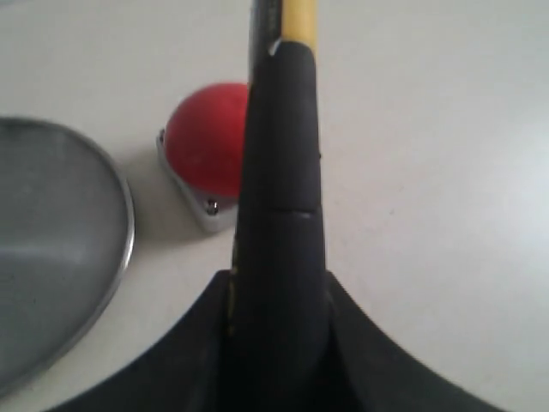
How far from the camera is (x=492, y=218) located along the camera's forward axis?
31.8 centimetres

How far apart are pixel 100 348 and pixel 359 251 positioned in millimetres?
177

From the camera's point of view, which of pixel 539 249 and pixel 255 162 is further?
pixel 539 249

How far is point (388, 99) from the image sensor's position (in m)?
0.376

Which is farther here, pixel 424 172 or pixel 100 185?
pixel 424 172

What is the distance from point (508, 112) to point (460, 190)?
10.4 cm

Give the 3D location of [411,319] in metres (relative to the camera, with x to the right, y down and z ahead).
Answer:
(0.089, 0.086, 0.275)

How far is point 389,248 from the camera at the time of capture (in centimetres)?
30.0

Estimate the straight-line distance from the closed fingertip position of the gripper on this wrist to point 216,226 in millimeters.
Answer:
173

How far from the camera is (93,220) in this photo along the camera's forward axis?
29.2 centimetres

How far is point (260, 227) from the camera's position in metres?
0.085

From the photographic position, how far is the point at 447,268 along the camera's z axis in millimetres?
295

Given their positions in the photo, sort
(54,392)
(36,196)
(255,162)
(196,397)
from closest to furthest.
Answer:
(196,397) < (255,162) < (54,392) < (36,196)

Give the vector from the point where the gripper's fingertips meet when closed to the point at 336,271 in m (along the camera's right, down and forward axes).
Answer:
(0.042, 0.026, 0.169)

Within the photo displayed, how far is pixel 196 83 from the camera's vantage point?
37.1cm

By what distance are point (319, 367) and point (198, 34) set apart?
1.262 feet

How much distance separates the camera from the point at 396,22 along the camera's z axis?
0.433 metres

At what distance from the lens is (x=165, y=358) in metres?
0.070

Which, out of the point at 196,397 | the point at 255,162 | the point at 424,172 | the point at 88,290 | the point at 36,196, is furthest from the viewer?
the point at 424,172

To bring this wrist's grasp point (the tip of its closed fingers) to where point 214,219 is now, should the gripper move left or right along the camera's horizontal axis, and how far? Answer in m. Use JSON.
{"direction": "left", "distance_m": 0.040}

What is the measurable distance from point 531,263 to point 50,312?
1.054ft

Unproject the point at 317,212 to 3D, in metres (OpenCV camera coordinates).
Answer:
(0.010, 0.005, 0.090)

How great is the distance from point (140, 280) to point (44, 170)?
0.368 feet

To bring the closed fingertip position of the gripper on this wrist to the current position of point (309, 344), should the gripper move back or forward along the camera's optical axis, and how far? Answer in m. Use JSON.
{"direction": "back", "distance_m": 0.043}

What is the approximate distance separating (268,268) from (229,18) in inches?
15.22

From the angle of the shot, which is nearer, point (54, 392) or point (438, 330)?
point (54, 392)

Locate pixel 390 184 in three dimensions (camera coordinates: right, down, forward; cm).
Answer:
(9.2, -0.2, 32.9)
